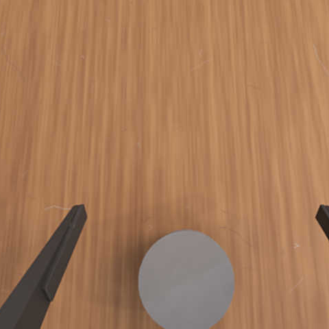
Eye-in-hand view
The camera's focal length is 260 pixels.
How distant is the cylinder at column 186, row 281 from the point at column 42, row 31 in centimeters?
17.9
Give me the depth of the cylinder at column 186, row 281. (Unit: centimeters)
12.0
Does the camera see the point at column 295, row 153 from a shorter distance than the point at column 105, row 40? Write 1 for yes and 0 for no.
1
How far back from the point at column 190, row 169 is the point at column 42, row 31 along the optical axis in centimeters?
2.8
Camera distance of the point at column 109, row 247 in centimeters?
14.7
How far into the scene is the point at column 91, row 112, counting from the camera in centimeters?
16.5
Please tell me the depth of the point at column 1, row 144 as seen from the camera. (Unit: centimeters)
16.5
